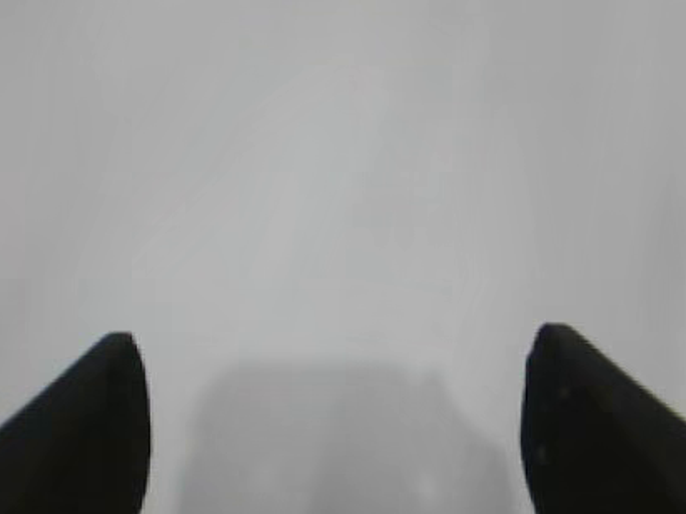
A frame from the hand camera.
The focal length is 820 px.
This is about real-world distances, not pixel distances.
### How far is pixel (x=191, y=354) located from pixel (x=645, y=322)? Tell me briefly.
~16.0 centimetres

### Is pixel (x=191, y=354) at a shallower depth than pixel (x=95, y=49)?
yes

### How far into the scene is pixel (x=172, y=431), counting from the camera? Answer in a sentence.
I'd say 27.2 centimetres.

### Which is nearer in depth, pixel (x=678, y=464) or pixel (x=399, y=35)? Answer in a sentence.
I'd say pixel (x=678, y=464).

